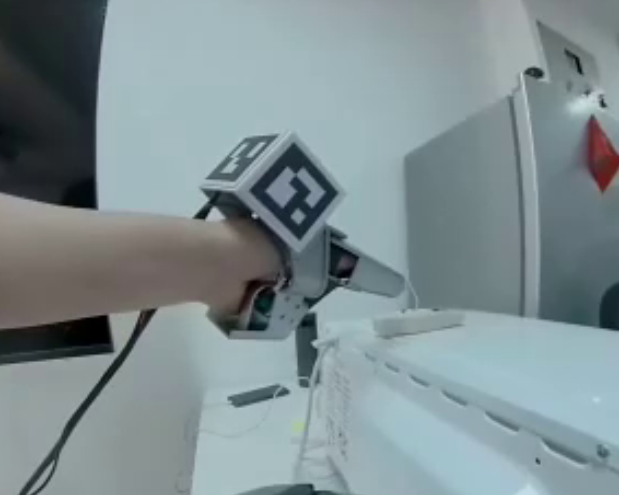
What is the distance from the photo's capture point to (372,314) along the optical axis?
3.588 ft

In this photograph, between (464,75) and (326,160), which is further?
(464,75)

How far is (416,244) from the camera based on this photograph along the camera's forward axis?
42.70 inches

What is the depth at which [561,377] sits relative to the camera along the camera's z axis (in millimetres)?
181

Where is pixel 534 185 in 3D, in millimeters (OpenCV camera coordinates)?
(462, -148, 620)

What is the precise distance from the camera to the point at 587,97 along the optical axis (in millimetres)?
1205

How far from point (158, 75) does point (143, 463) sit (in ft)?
4.041

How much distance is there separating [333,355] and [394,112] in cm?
101.8

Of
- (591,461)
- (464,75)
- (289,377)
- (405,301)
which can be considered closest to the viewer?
(591,461)

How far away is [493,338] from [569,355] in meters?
0.099

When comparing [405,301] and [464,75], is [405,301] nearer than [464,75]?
Yes

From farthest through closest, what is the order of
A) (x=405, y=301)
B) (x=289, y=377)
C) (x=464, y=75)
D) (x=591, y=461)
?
(x=464, y=75) → (x=405, y=301) → (x=289, y=377) → (x=591, y=461)

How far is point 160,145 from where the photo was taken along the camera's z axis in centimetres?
97.5

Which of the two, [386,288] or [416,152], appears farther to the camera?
[416,152]

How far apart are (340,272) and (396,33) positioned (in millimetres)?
1310

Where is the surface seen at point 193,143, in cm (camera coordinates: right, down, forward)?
(-35.0, -32.5, 100.0)

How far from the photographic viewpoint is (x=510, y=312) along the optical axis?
2.192ft

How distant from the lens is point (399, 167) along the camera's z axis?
3.814 feet

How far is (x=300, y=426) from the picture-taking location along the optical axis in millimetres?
666

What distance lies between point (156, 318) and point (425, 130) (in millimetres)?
1126

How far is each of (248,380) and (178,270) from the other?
2.779 feet

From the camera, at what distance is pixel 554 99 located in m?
0.652

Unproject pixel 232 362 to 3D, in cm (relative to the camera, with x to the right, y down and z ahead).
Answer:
(-23.9, 34.5, 95.4)
